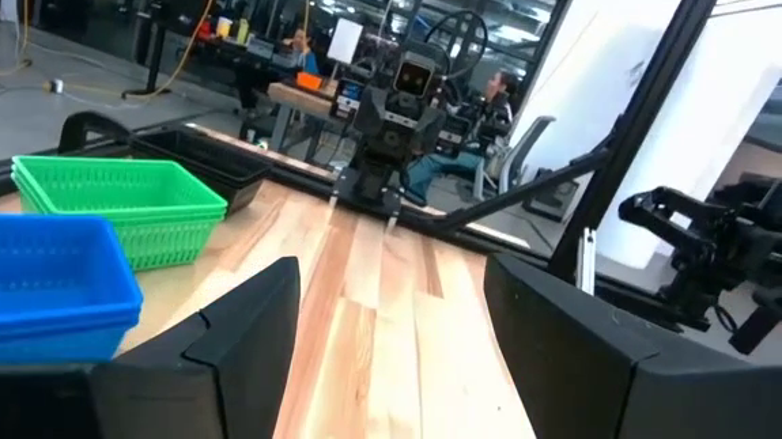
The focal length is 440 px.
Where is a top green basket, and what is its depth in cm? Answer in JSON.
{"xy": [116, 188], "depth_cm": 45.5}
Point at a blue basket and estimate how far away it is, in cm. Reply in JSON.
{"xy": [27, 294], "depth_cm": 31.8}
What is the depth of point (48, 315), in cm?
23.3
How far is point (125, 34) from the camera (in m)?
4.829
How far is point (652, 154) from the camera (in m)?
3.963
